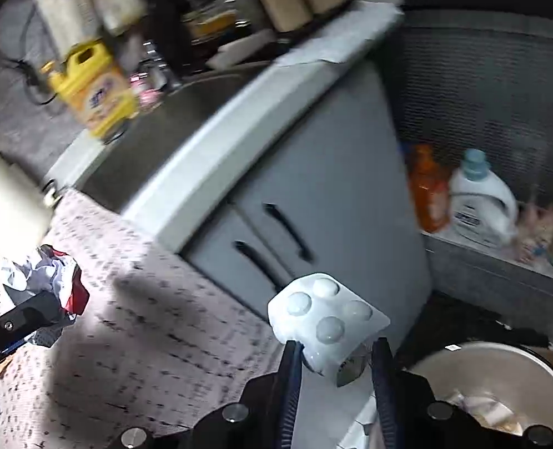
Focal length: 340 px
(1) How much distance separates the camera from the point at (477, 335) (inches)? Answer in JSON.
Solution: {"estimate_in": 34.5}
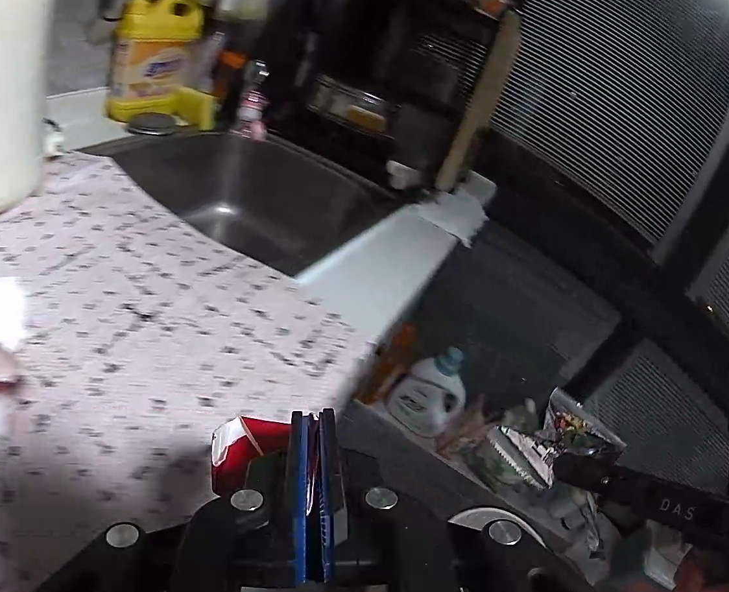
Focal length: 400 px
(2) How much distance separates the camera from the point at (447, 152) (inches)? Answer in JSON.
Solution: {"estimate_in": 21.5}
